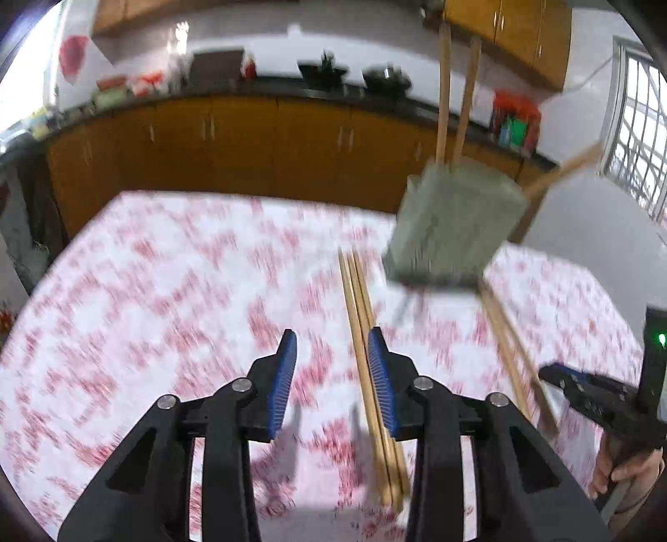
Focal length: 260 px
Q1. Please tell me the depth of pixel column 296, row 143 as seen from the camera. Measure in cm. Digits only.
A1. 126.0

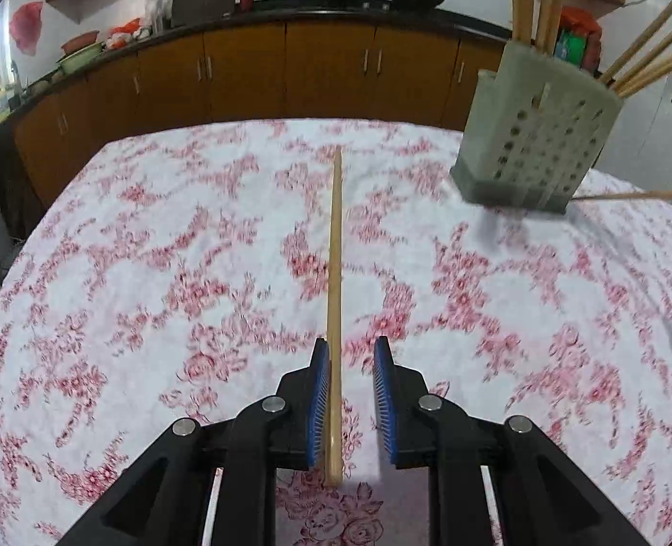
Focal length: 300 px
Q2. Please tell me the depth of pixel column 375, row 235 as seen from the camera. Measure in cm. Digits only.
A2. 20.1

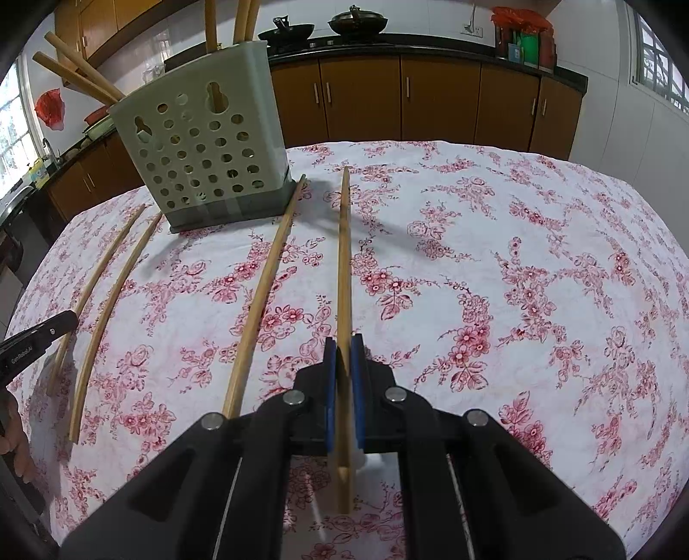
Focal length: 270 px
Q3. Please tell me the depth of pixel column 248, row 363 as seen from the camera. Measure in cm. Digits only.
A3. 13.1

